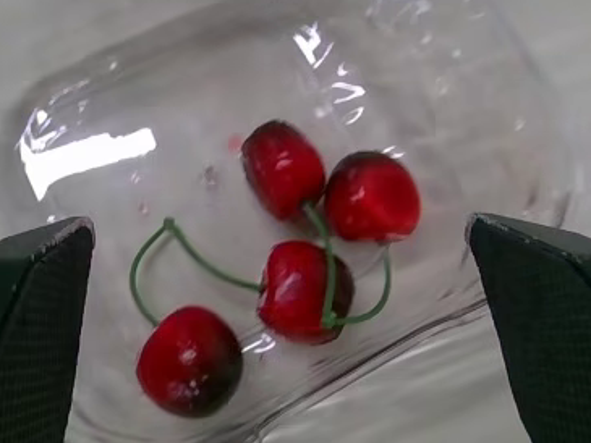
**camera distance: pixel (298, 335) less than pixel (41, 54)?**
yes

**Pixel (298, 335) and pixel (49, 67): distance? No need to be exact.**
approximately 0.13 m

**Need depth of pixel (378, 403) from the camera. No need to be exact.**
approximately 0.20 m

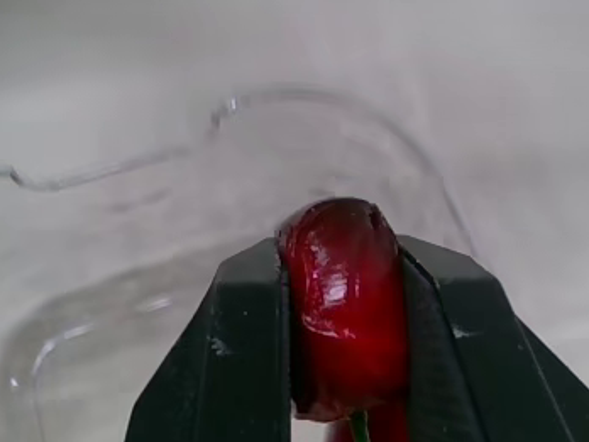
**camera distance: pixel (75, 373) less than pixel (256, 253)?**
no

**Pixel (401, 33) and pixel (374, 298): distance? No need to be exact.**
approximately 0.20 m

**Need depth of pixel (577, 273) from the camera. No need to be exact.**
approximately 0.23 m

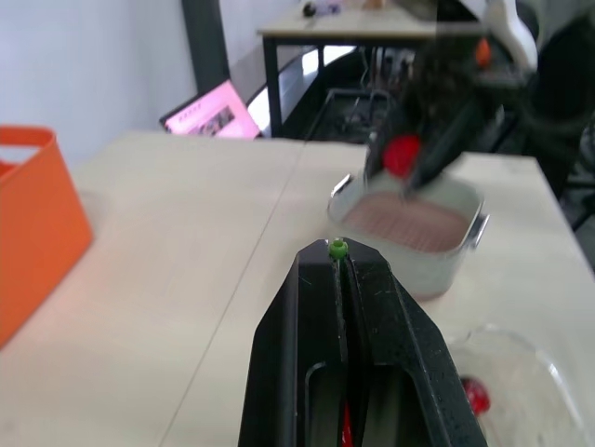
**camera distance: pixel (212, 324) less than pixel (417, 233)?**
yes

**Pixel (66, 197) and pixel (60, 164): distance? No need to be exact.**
approximately 0.04 m

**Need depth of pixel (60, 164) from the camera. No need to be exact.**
approximately 0.41 m

